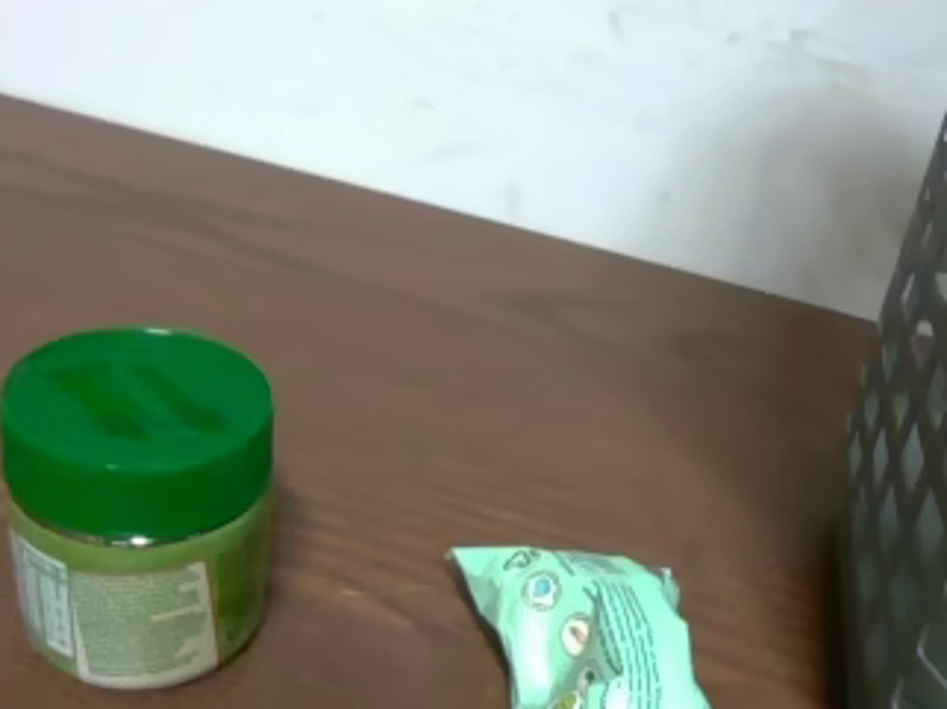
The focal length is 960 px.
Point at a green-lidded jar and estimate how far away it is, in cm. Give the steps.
Location: (136, 404)
Endpoints: (136, 330), (136, 686)
Apparent size = 686 − 330 = 356 px
True size ≈ 9.8 cm
Distance from the camera = focal length × true size / apparent size = 960 × 9.8 / 356 = 26.4 cm
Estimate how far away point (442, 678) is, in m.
0.300
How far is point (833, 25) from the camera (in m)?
0.529
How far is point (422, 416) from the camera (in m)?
0.414
